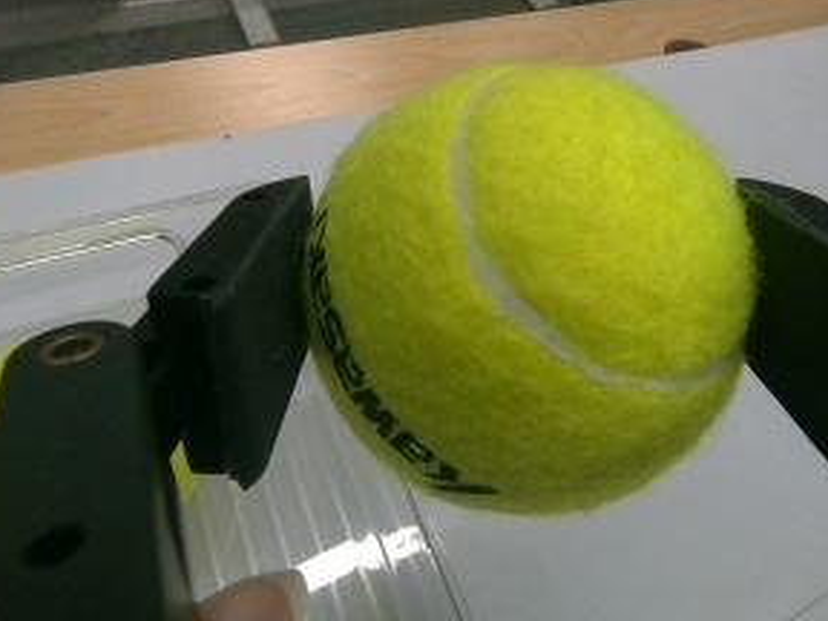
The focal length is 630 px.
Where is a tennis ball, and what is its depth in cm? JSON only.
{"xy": [527, 286], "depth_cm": 7.6}
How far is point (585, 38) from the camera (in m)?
0.471
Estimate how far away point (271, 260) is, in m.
0.090
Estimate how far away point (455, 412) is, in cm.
8.1
